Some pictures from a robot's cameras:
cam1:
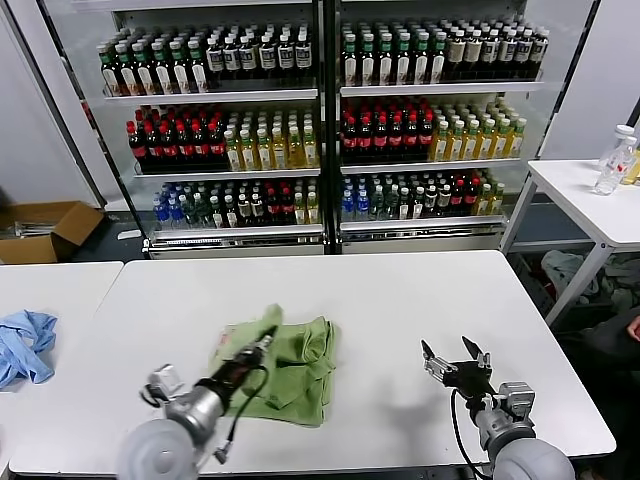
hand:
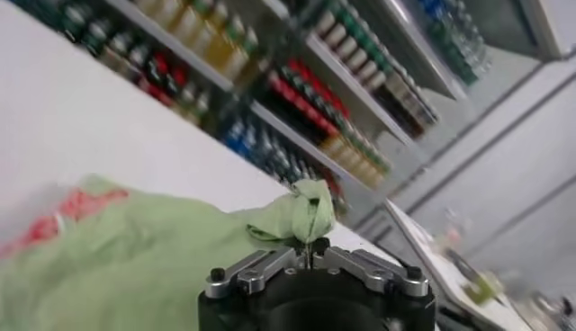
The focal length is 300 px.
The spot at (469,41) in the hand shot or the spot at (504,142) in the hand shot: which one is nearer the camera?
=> spot at (469,41) in the hand shot
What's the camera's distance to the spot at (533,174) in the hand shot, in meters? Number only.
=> 3.03
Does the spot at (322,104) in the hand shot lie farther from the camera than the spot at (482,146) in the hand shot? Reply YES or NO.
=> NO
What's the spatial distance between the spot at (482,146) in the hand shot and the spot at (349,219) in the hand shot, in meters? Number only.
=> 1.80
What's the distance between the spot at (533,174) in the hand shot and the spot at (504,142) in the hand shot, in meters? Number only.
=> 0.62
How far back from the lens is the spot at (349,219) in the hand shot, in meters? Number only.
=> 1.82
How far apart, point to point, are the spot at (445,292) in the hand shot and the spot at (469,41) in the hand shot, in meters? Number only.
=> 1.25
